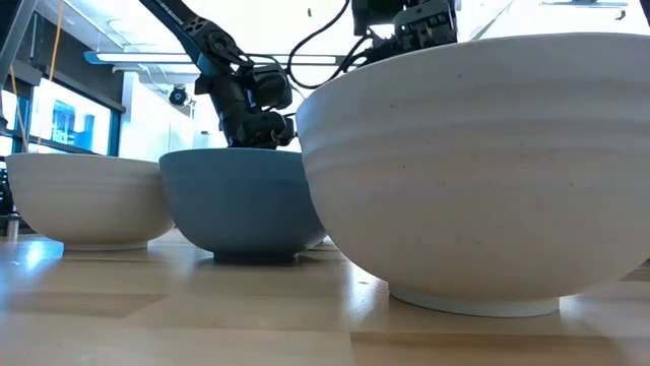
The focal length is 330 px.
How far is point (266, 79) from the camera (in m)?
0.55
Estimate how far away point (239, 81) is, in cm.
53.2
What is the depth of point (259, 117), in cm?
44.5
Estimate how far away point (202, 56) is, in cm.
51.1
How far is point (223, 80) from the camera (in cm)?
51.6
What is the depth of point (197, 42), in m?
0.50
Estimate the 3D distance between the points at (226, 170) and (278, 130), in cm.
13.8
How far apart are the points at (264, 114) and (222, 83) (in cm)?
11.8
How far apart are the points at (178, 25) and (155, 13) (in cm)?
4.5
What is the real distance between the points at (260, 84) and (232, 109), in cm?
6.9
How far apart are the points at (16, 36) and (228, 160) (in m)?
0.30
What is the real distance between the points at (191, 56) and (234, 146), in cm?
16.7
